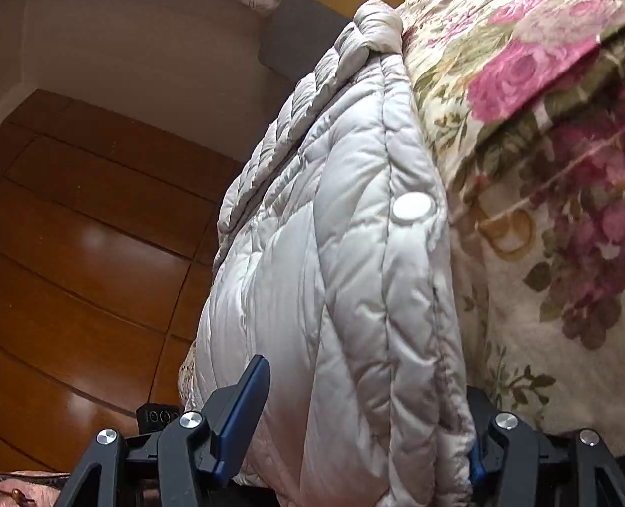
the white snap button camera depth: 0.09 m
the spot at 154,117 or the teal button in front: not in this picture
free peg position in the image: not in this picture
